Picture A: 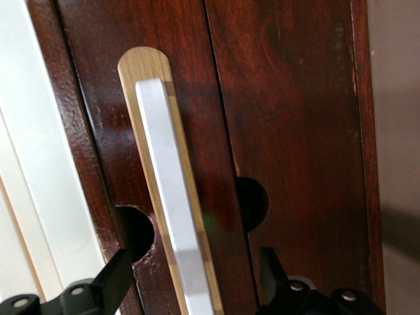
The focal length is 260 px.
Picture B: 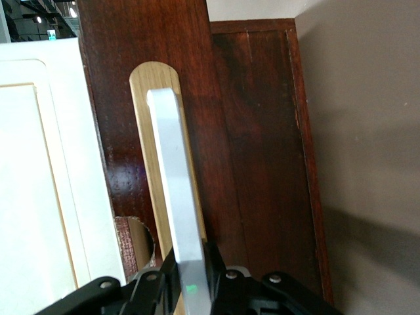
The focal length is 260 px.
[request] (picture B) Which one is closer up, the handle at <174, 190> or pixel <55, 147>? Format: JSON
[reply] {"answer": "handle at <174, 190>"}
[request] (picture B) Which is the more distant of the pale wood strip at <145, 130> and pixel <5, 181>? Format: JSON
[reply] {"answer": "pixel <5, 181>"}
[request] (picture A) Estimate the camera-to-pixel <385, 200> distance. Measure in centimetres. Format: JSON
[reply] {"answer_cm": 18.4}
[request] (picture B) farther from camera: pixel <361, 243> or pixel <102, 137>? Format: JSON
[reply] {"answer": "pixel <361, 243>"}
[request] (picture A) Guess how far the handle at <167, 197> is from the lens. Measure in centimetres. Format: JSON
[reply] {"answer_cm": 12.9}
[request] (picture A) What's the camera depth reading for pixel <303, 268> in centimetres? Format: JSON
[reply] {"answer_cm": 19.0}
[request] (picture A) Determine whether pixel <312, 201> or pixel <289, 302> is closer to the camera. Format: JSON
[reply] {"answer": "pixel <289, 302>"}
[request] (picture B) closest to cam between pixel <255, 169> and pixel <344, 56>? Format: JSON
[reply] {"answer": "pixel <344, 56>"}
